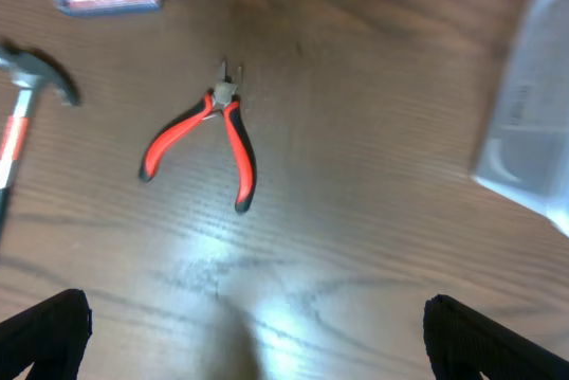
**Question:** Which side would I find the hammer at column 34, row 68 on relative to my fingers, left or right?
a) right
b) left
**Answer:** b) left

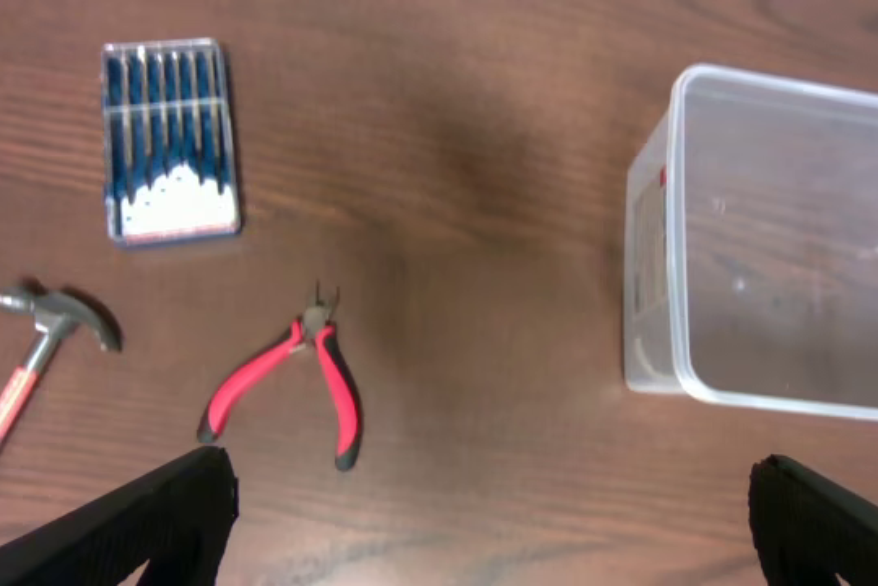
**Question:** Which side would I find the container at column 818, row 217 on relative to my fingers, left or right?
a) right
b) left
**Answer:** a) right

